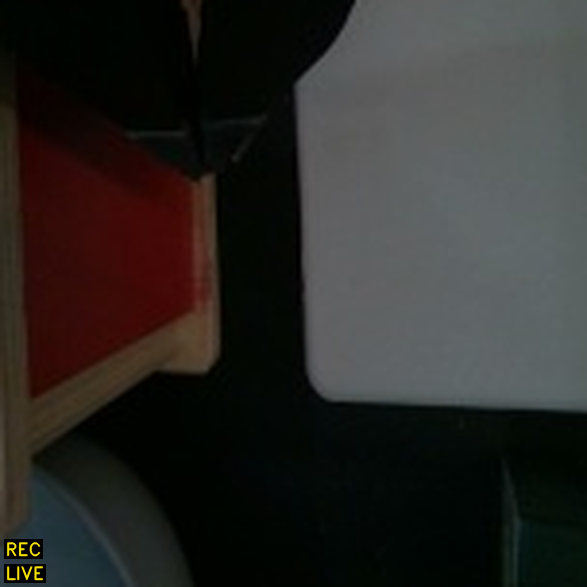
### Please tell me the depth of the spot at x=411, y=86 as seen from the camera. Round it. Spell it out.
Nineteen centimetres.

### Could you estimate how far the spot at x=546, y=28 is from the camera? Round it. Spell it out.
Eighteen centimetres.

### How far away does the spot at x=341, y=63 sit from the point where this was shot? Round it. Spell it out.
Nineteen centimetres.

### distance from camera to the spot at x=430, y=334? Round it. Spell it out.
Twenty centimetres.

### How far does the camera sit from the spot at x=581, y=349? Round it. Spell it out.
Nineteen centimetres.

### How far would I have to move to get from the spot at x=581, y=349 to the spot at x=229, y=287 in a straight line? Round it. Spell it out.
Eleven centimetres.

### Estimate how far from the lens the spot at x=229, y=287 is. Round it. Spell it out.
Twenty-one centimetres.

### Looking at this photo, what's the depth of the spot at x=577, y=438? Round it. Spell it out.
Nineteen centimetres.

